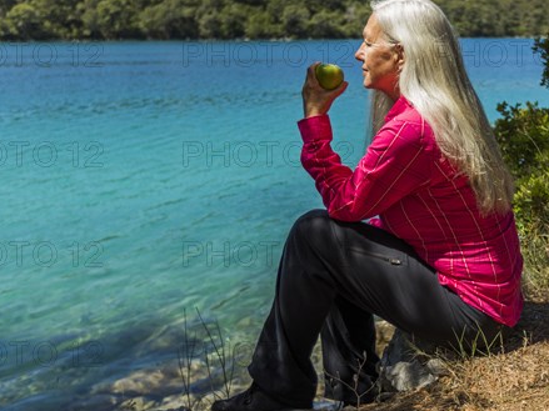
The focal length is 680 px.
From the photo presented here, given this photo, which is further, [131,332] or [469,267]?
[131,332]

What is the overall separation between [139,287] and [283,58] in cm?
6006

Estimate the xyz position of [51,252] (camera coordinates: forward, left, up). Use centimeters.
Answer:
(892, 286, -61)

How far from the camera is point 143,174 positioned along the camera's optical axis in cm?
1371

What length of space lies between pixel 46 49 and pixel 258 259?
72.1 meters

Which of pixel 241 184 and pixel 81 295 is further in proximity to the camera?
pixel 241 184

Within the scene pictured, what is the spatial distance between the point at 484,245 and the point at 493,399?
610mm

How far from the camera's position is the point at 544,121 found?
4.86 meters

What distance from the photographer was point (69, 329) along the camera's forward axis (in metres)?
6.32

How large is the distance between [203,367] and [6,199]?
7914 millimetres

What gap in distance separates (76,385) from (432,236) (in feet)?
11.1

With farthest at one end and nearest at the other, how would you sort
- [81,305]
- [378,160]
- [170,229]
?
1. [170,229]
2. [81,305]
3. [378,160]

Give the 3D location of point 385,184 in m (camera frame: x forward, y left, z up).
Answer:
(2.48, -0.41, 0.08)

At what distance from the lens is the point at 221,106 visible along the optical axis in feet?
86.0

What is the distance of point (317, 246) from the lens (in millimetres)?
2688

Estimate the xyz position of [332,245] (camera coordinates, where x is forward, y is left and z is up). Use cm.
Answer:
(267, -23, -16)

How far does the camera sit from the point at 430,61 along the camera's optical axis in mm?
2520

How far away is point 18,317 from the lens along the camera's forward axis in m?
6.72

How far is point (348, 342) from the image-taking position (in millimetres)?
3075

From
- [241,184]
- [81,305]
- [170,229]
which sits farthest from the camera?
[241,184]

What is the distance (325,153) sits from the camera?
2677 mm

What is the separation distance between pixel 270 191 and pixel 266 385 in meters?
9.10

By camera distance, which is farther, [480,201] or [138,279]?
[138,279]
